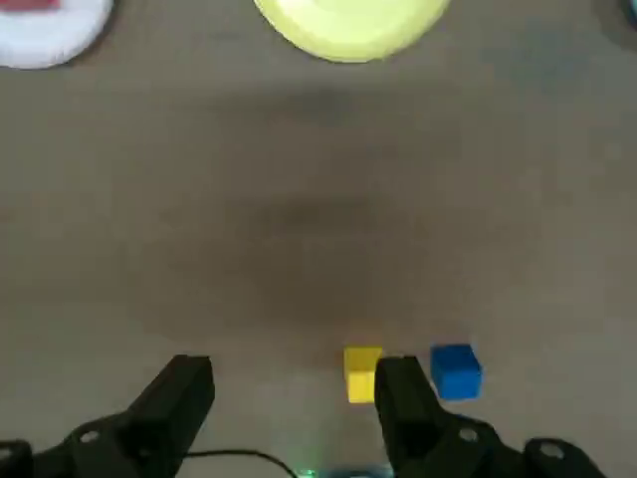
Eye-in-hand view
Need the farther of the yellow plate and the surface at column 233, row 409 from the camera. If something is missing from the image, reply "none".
surface at column 233, row 409
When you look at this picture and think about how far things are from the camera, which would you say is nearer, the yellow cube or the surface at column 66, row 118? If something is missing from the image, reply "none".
surface at column 66, row 118
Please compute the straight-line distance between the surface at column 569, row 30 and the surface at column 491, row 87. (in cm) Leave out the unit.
8
